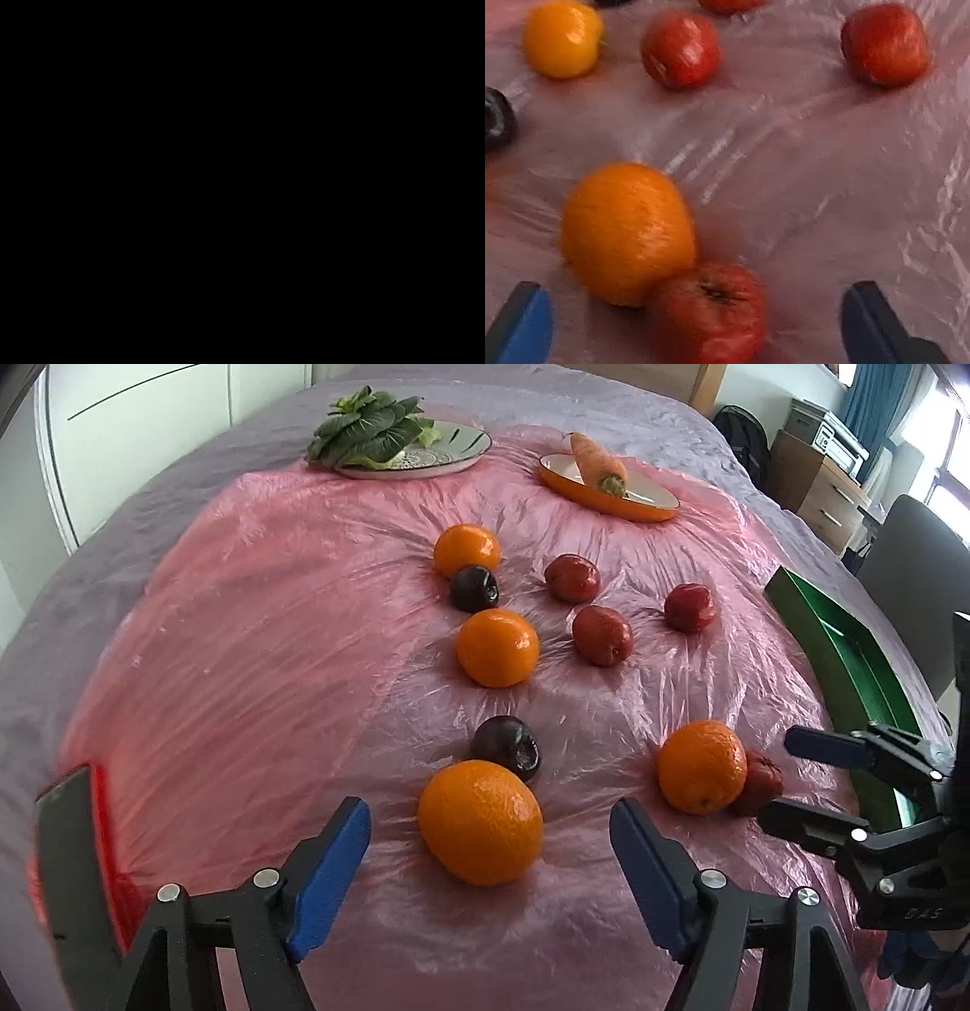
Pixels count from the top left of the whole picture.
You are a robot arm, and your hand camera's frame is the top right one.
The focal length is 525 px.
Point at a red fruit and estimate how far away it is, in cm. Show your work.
Pixel: (712, 333)
Edges: (658, 347), (764, 294)
Size in the image = √((764 − 658)² + (347 − 294)²) = 119 px
Physical size ≈ 3.1 cm
Distance from the camera = focal length × physical size ÷ size in the image = 525 × 3.1 ÷ 119 = 13.7 cm
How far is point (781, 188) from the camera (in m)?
0.164
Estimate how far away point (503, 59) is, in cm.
23.7
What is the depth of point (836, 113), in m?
0.181
